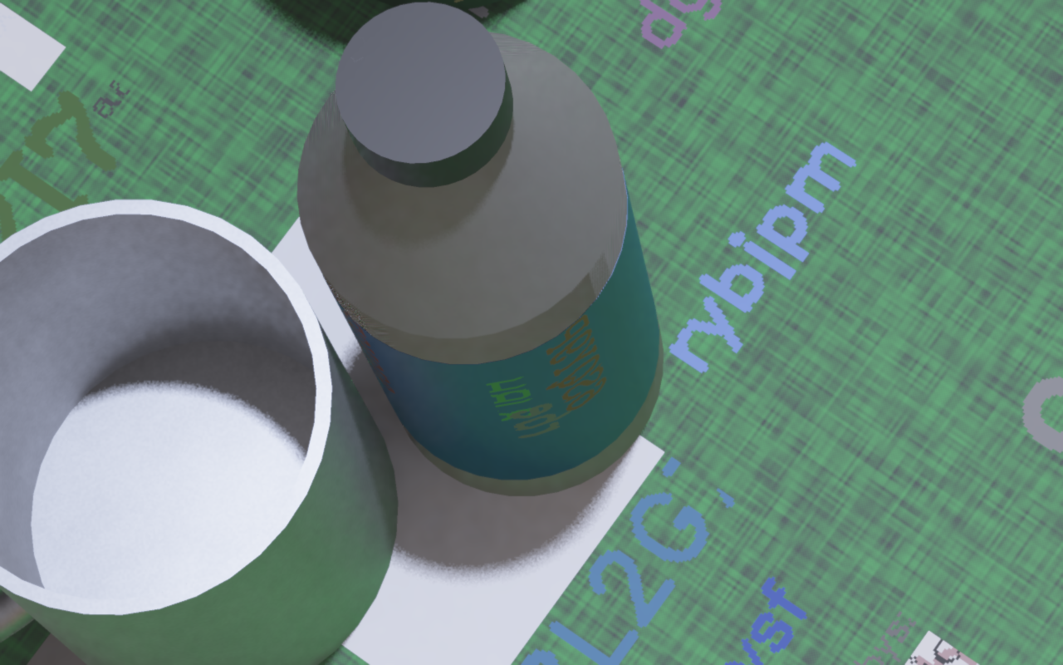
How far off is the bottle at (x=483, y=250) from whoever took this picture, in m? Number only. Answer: 0.64
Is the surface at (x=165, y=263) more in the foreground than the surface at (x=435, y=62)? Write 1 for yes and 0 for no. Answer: 0
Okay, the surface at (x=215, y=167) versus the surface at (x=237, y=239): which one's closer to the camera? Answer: surface at (x=237, y=239)
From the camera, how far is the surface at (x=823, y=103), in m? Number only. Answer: 0.80
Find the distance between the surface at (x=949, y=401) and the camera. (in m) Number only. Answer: 0.77
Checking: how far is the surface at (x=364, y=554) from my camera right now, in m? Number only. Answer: 0.75
